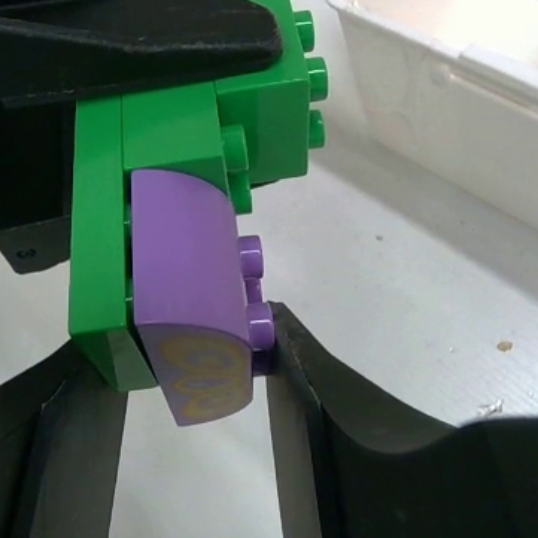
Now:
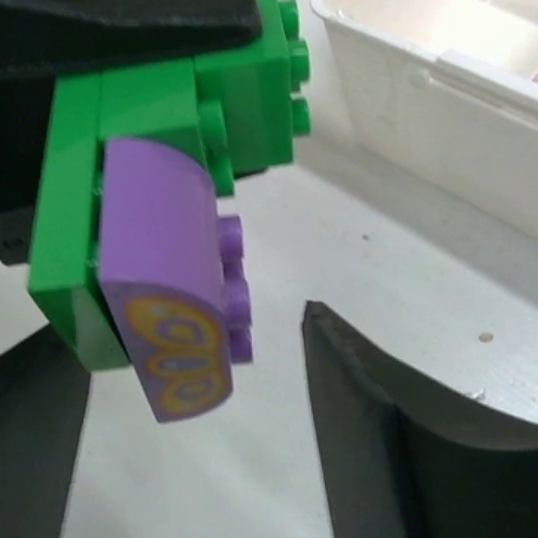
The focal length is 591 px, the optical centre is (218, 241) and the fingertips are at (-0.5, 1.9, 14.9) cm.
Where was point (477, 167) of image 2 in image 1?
[498, 167]
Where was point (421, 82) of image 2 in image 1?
[441, 79]
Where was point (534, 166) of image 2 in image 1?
out of view
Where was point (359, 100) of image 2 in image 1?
[374, 94]
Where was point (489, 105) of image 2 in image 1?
[513, 103]
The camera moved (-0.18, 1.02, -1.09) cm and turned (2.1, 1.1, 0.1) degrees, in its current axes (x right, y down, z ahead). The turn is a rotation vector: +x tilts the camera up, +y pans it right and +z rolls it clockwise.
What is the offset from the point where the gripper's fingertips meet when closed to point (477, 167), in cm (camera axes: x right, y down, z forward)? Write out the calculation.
In image 1: (498, 167)
Lens distortion: small
Corrected for the turn = (498, 167) rotated by (-2.1, -1.1, -0.1) degrees = (483, 189)
Parallax in y = 189 - 167 = 22 px
Pixels from centre = 189 - 241 = -52 px
Depth = (focal length * move down - pixels from centre * move ahead) / parallax = (591 * 1.02 - (-52) * (-1.09)) / 22 = (602.82 - 56.68) / 22 = 546.14 / 22 = 24.8 cm
Right of the camera = (x - centre x) * depth / focal length = (477 - 218) * 24.8 / 591 = 10.9 cm
Down from the camera = (y - centre y) * depth / focal length = (167 - 241) * 24.8 / 591 = -3.1 cm
From the fingertips = (right, down, depth) - fingertips = (10.9, -3.1, 24.8) - (-0.5, 1.9, 14.9) = (11.4, -5.0, 9.9) cm
Would the fingertips close on that exact spot? no
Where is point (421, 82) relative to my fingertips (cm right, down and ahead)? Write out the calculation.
In image 1: (441, 79)
Lens distortion: small
Corrected for the turn = (441, 79) rotated by (-2.1, -1.1, -0.1) degrees = (426, 103)
Parallax in y = 103 - 82 = 21 px
Pixels from centre = 103 - 241 = -138 px
Depth = (focal length * move down - pixels from centre * move ahead) / parallax = (591 * 1.02 - (-138) * (-1.09)) / 21 = (602.82 - 150.42) / 21 = 452.4 / 21 = 21.5 cm
Right of the camera = (x - centre x) * depth / focal length = (421 - 218) * 21.5 / 591 = 7.4 cm
Down from the camera = (y - centre y) * depth / focal length = (82 - 241) * 21.5 / 591 = -5.8 cm
From the fingertips = (right, down, depth) - fingertips = (7.4, -5.8, 21.5) - (-0.5, 1.9, 14.9) = (7.9, -7.7, 6.6) cm
Would the fingertips close on that exact spot? no
